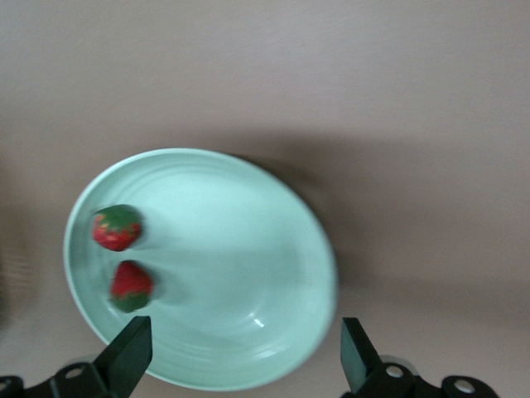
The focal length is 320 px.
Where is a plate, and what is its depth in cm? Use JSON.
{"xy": [248, 274], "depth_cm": 25.2}
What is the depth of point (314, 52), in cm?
19.9
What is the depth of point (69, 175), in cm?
24.8
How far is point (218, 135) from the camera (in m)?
0.224
